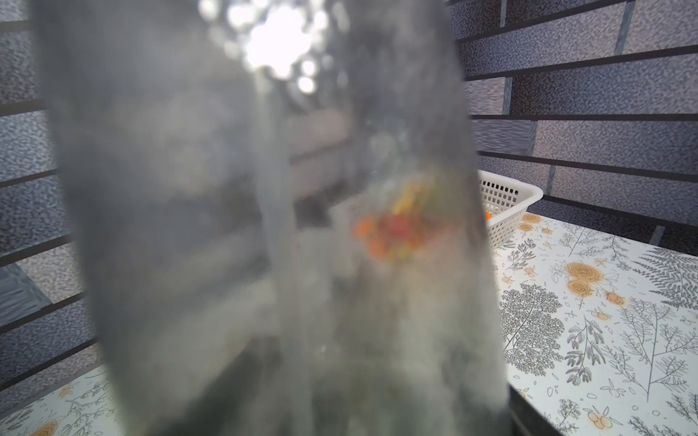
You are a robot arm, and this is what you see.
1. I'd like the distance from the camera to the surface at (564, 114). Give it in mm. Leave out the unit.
521
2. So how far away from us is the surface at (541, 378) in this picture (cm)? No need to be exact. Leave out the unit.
29
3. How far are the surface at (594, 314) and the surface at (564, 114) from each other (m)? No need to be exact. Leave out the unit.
0.39
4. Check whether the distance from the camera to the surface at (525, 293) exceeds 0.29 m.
Yes
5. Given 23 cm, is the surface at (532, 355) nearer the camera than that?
No
